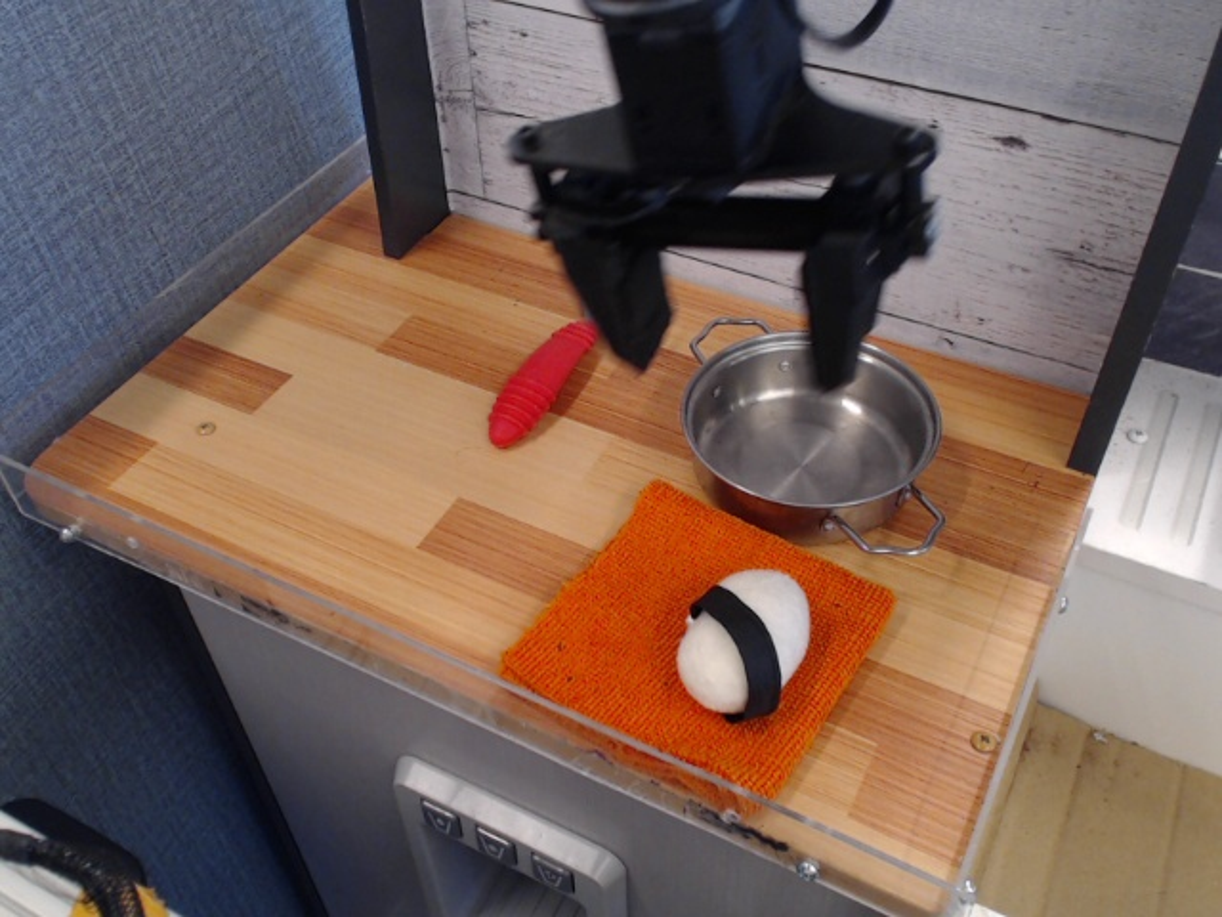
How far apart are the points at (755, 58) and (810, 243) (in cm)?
4.7
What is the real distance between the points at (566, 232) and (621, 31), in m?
0.058
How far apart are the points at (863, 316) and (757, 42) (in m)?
0.067
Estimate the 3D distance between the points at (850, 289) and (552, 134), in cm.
8.2
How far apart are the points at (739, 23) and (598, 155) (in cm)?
5.2
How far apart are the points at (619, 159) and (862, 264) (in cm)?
6.1
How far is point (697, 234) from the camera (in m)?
0.284
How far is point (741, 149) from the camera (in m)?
0.252
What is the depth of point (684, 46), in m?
0.237
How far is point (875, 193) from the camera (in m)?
0.258
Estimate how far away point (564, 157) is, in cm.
27.7
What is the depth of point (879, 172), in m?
0.250
